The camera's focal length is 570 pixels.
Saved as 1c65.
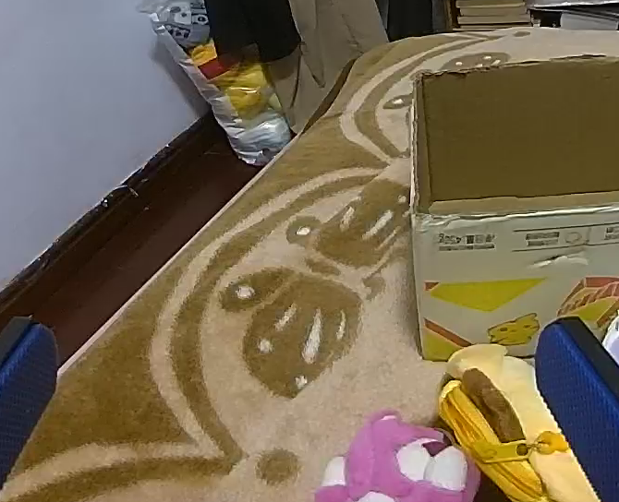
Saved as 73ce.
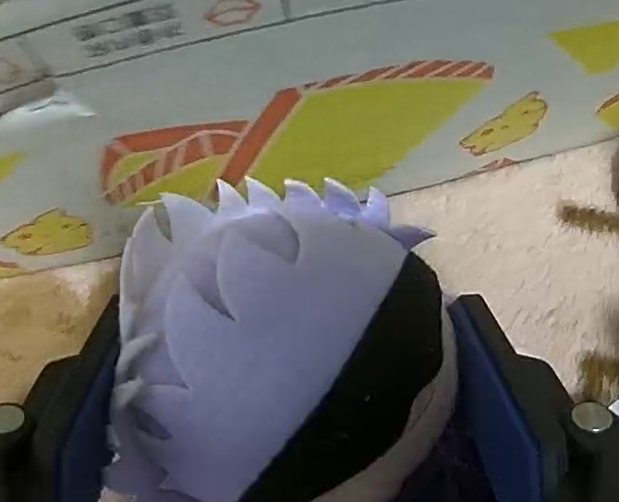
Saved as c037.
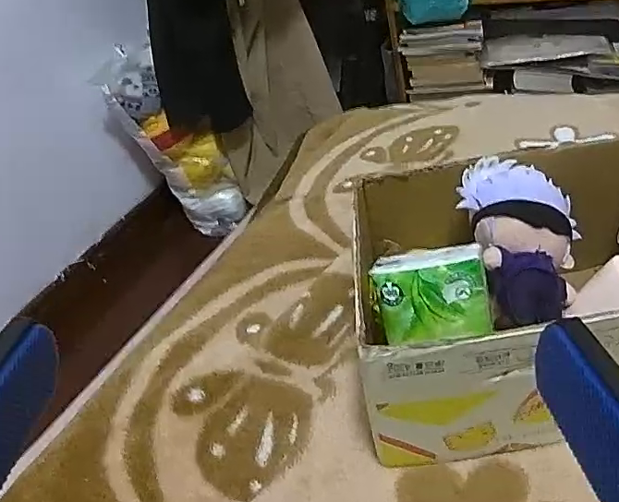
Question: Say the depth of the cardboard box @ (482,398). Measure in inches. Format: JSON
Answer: {"estimate_in": 10.4}

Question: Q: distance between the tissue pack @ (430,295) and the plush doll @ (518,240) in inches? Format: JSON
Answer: {"estimate_in": 3.0}

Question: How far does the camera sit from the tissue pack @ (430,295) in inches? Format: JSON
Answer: {"estimate_in": 10.3}

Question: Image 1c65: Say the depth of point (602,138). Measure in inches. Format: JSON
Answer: {"estimate_in": 14.0}

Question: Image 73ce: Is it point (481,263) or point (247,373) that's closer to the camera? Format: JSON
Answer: {"estimate": "point (247,373)"}

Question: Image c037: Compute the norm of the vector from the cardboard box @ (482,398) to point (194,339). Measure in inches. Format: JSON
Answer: {"estimate_in": 9.9}

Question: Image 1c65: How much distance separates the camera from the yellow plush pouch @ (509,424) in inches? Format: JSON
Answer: {"estimate_in": 8.4}

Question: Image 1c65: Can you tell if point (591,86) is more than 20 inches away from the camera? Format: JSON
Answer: {"estimate": false}

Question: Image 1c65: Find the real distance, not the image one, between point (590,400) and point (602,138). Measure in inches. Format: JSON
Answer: {"estimate_in": 12.9}

